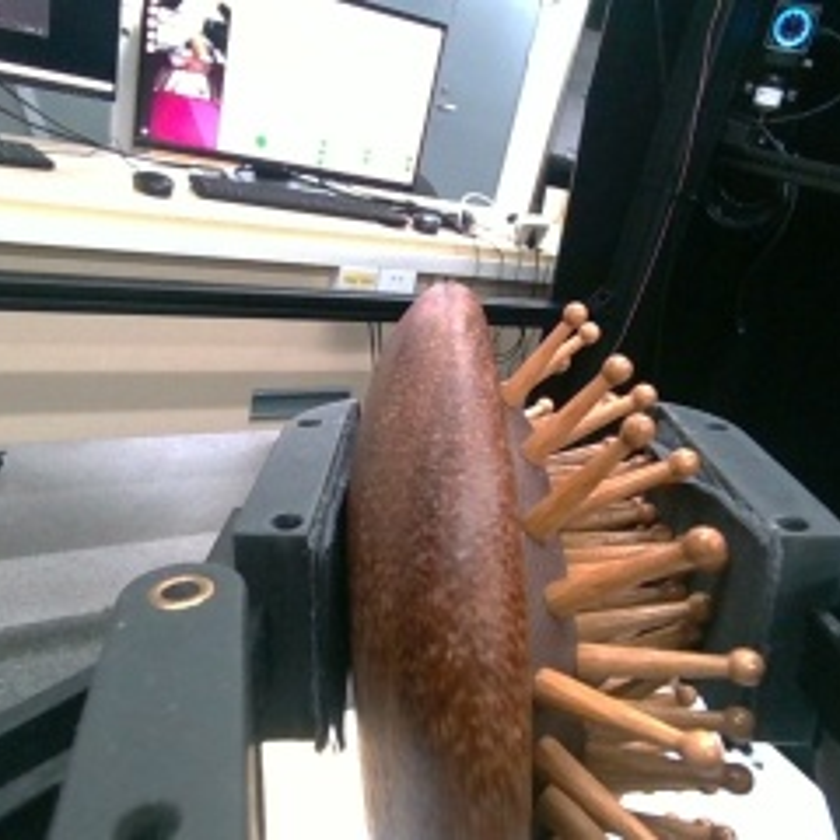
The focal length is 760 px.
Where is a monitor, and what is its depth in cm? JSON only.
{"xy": [285, 85], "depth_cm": 155.5}
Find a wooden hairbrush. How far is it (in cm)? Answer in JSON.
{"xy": [495, 761], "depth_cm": 6.5}
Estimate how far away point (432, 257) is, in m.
1.51
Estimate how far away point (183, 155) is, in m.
1.53
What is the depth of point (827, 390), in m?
1.28
